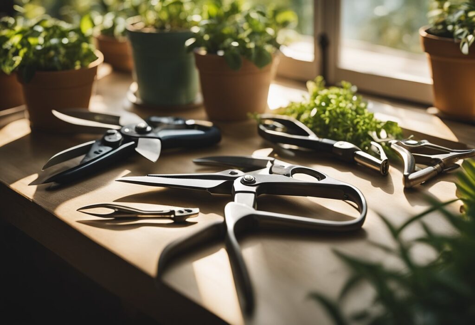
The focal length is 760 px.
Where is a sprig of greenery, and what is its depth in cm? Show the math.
Pixel: (340, 116)
Opposite edges: (292, 102), (400, 137)
Apparent span = √((400 - 292)² + (137 - 102)²) = 114 px
Physical span ≈ 13.1 cm
Distance = focal length · physical span / apparent span = 760 · 13.1 / 114 = 87.3 cm
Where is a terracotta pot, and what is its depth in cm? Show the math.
Pixel: (233, 87)
Opposite edges: (200, 79), (267, 94)
Apparent span = √((267 - 200)² + (94 - 79)²) = 69 px
Physical span ≈ 8.6 cm
Distance = focal length · physical span / apparent span = 760 · 8.6 / 69 = 94.7 cm
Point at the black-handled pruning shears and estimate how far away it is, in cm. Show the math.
Pixel: (245, 206)
Opposite edges: (119, 180), (361, 194)
Apparent span = √((361 - 119)² + (194 - 180)²) = 242 px
Physical span ≈ 23.6 cm
Distance = focal length · physical span / apparent span = 760 · 23.6 / 242 = 74.1 cm
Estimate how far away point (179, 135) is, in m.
0.871
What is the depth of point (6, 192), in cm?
82.0
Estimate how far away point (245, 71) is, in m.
0.934
